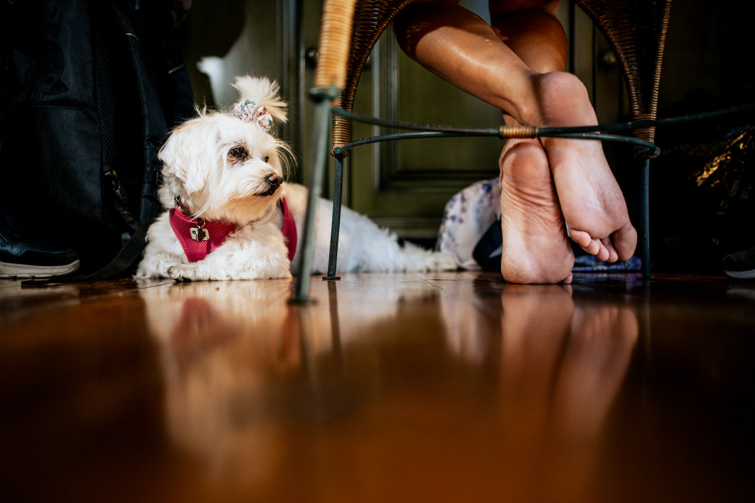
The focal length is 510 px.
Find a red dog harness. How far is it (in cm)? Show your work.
Pixel: (219, 231)
Opposite edges: (176, 235), (295, 229)
Size in pixels = √((295 - 176)² + (235 - 229)²) = 119 px
Real size ≈ 13.9 cm
Distance = focal length · real size / size in pixels = 510 · 13.9 / 119 = 59.6 cm
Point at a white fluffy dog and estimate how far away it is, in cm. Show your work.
Pixel: (251, 206)
Opposite edges: (163, 170), (453, 267)
Size in pixels = √((453 - 163)² + (267 - 170)²) = 306 px
Real size ≈ 36.1 cm
Distance = focal length · real size / size in pixels = 510 · 36.1 / 306 = 60.2 cm
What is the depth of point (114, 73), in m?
0.679
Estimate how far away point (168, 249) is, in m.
0.597
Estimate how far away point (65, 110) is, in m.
0.625
